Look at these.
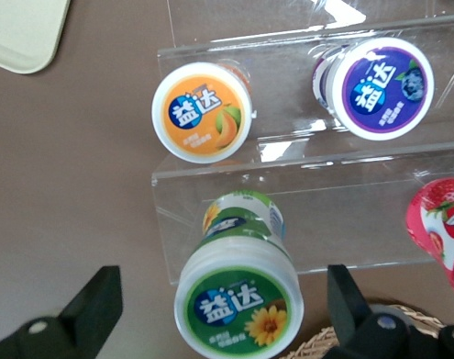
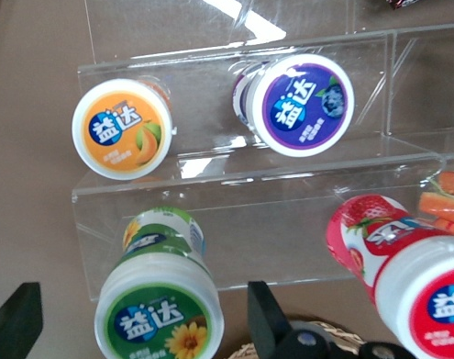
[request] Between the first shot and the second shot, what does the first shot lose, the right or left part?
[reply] Right.
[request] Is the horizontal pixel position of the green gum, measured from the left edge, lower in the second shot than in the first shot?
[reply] Yes.
